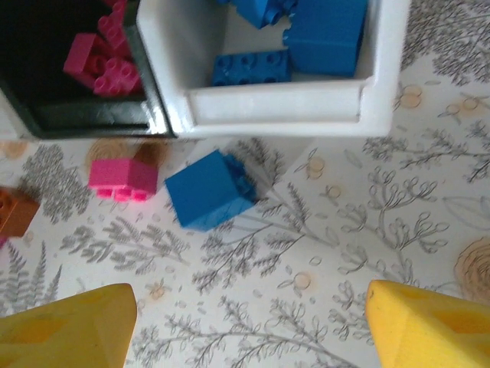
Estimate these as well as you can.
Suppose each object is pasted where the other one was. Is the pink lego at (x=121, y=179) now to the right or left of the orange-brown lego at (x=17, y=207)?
Left.
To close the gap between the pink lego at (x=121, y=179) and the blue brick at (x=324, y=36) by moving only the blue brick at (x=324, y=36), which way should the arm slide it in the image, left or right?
Left.
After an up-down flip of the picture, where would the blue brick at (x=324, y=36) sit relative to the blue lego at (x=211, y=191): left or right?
Right.
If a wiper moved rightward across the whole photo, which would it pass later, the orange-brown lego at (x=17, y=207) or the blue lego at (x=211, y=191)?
The blue lego.
